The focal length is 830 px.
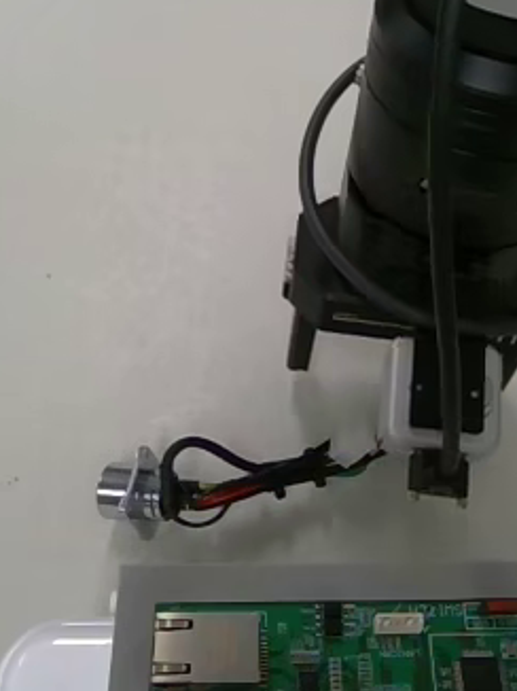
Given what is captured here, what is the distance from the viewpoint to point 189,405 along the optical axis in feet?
1.415

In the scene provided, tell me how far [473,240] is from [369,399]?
0.498 ft

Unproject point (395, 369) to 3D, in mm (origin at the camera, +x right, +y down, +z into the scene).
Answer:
(50, 9, 304)

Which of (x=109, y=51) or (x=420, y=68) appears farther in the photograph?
(x=109, y=51)

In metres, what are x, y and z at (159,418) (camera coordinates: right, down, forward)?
(-0.049, 0.037, 0.427)

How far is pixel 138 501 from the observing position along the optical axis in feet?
1.228

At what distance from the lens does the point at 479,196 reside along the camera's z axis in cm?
28.1

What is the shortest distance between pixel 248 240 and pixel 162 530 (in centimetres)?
17.7

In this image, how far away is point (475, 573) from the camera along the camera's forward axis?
0.725ft

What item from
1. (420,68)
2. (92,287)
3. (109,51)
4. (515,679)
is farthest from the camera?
(109,51)

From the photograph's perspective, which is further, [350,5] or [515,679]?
[350,5]

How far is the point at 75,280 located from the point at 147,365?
2.71 inches

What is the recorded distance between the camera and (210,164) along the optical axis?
0.519 m

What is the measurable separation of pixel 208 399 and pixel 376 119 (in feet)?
0.632

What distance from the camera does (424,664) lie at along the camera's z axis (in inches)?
8.23

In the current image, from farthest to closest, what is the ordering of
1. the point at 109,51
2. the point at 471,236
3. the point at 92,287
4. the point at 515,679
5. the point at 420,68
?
1. the point at 109,51
2. the point at 92,287
3. the point at 471,236
4. the point at 420,68
5. the point at 515,679

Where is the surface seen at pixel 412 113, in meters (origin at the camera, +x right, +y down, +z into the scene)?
(0.051, -0.077, 0.270)

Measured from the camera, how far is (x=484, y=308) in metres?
0.311

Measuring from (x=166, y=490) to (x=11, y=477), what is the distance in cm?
8.6

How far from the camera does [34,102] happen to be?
545mm

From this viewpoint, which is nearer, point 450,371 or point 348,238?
point 450,371

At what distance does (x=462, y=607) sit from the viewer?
217mm

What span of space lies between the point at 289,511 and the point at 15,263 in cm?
20.8
